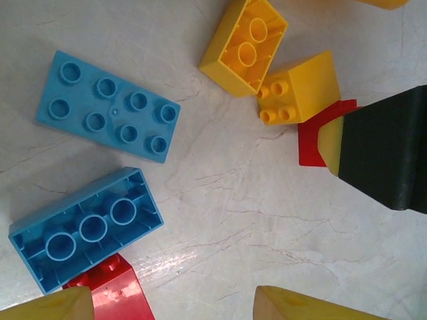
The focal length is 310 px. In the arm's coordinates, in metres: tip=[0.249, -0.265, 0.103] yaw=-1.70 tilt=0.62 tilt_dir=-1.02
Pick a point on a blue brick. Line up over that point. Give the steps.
Blue brick: pixel (84, 228)
Going straight down, the gripper lands at: (109, 252)
Offset right in the picture ≈ -0.011 m
Offset up in the picture ≈ 0.012 m
Picture right, in the arm's axes = (cos(yaw), sin(yaw)) = (cos(-1.70), sin(-1.70)) = (-0.129, -0.992)
Picture up, in the arm's axes = (-sin(yaw), cos(yaw)) = (0.992, -0.129)
Move = offset right × picture right + offset up × picture up = -0.011 × (-0.129, -0.992) + 0.012 × (0.992, -0.129) = (0.013, 0.009) m
New position = tip + move = (0.249, -0.265) + (0.013, 0.009) = (0.262, -0.256) m
Length of the move = √(0.013² + 0.009²) = 0.016 m
Lined up to begin with (within 0.02 m)? 0.016 < 0.02, so yes
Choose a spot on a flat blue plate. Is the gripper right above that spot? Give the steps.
Flat blue plate: pixel (108, 106)
Going straight down, the gripper lands at: (109, 252)
Offset right in the picture ≈ 0.001 m
Offset up in the picture ≈ 0.068 m
Picture right, in the arm's axes = (cos(yaw), sin(yaw)) = (cos(-1.70), sin(-1.70)) = (-0.129, -0.992)
Picture up, in the arm's axes = (-sin(yaw), cos(yaw)) = (0.992, -0.129)
Move = offset right × picture right + offset up × picture up = 0.001 × (-0.129, -0.992) + 0.068 × (0.992, -0.129) = (0.067, -0.010) m
New position = tip + move = (0.249, -0.265) + (0.067, -0.010) = (0.316, -0.275) m
Length of the move = √(0.067² + (-0.010)²) = 0.068 m
Lined up (within 0.02 m)? 0.068 ≥ 0.02, so no
